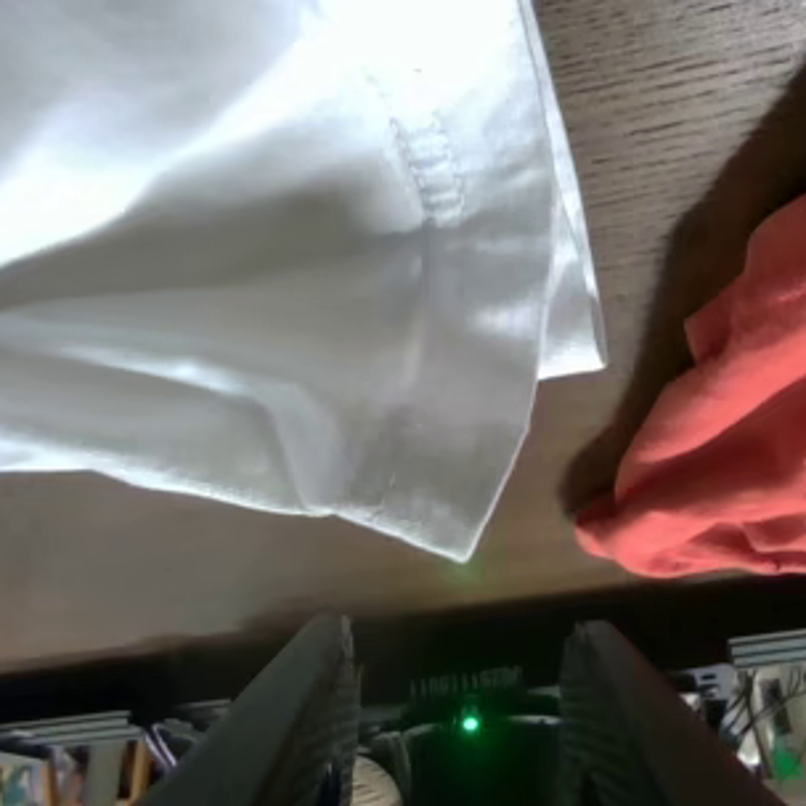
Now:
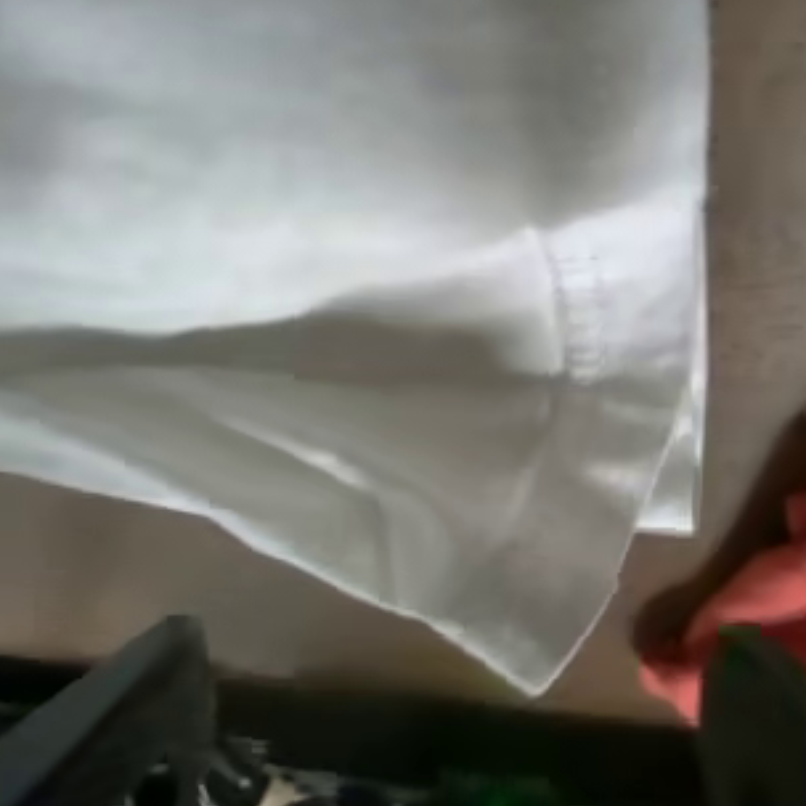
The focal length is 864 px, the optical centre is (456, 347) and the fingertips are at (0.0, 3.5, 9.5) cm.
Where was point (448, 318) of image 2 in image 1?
[282, 180]
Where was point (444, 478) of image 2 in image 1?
[321, 360]
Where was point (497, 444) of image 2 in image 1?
[371, 314]
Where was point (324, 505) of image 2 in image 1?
[204, 422]
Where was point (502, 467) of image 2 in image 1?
[383, 340]
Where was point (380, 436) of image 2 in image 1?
[243, 330]
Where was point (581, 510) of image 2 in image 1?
[476, 366]
